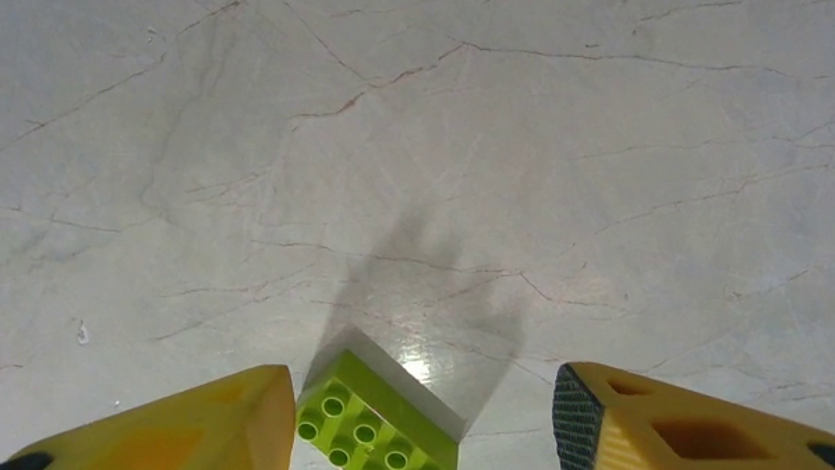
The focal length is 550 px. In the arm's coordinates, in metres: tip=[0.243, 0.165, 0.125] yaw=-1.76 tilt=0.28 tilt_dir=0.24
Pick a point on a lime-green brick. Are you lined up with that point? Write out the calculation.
Lime-green brick: at (377, 431)
Where the gripper would land: (458, 219)
Error right in the picture ≈ -0.030 m
Error up in the picture ≈ -0.079 m
Picture right, in the arm's axes = (cos(yaw), sin(yaw)) = (cos(-1.76), sin(-1.76)) = (-0.188, -0.982)
Picture up, in the arm's axes = (-sin(yaw), cos(yaw)) = (0.982, -0.188)
Move = error right * picture right + error up * picture up = -0.030 * (-0.188, -0.982) + (-0.079) * (0.982, -0.188) = (-0.072, 0.044) m
Target = tip + move = (0.243, 0.165) + (-0.072, 0.044) = (0.171, 0.209) m
Length of the move = sqrt((-0.072)^2 + 0.044^2) = 0.084 m
Lined up (within 0.02 m)? 0.084 >= 0.02, so no
